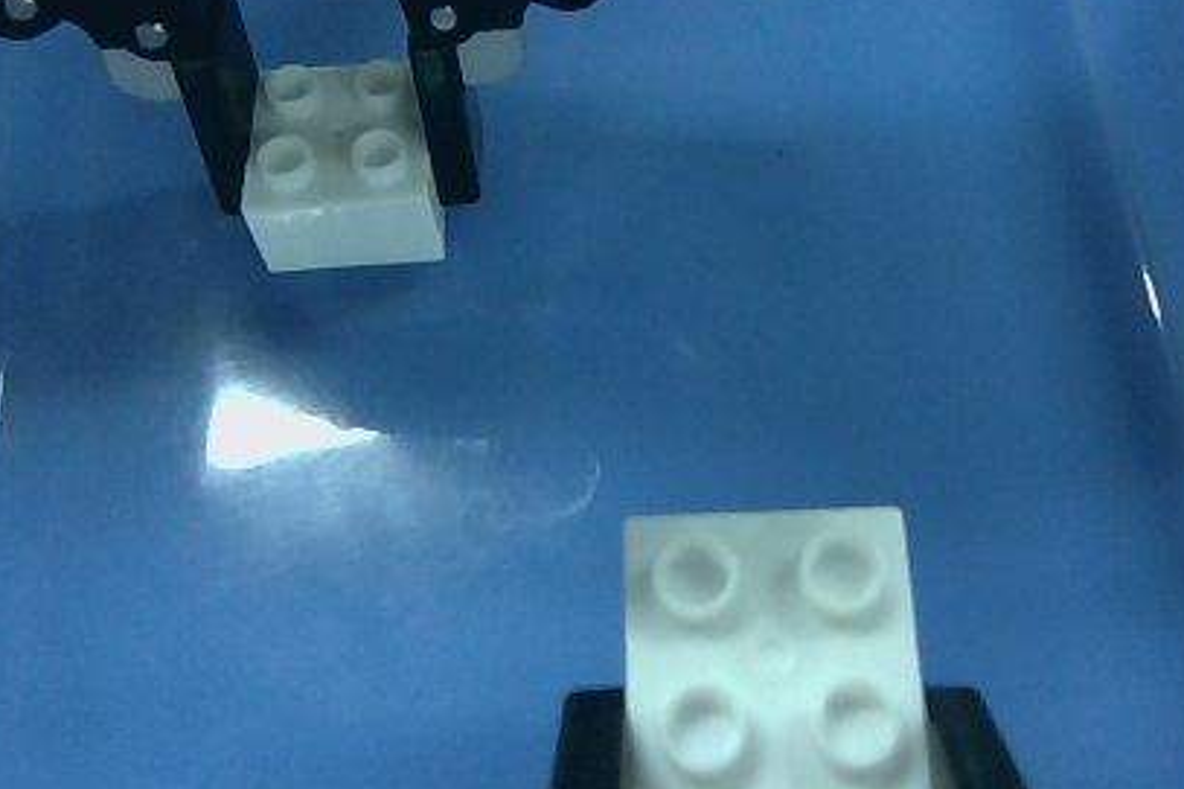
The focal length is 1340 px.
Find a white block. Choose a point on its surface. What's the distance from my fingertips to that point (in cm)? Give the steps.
Where the fingertips would meet: at (774, 781), depth ≈ 16.0 cm
White block: at (772, 641), depth ≈ 14.5 cm
Forward = object depth − fingertip depth = 14.5 − 16.0 = -1.5 cm
Right of the fingertips ≈ -0.1 cm
Down from the fingertips ≈ -2.1 cm
Straight-line distance = √(forward² + right² + down²) = √((-1.5)² + (-0.1)² + (-2.1)²) = 2.6 cm
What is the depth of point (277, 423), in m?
0.24
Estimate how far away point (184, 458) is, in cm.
23.8
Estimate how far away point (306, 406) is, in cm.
24.1
